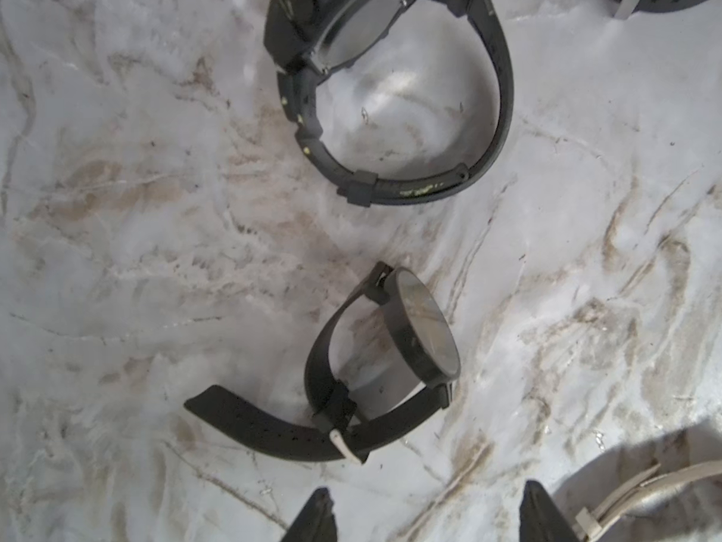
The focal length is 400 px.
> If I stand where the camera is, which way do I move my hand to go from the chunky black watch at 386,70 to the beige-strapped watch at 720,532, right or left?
Right
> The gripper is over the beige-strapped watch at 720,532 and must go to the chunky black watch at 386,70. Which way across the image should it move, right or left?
Left
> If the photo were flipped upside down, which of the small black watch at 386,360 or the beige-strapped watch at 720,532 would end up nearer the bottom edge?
The small black watch
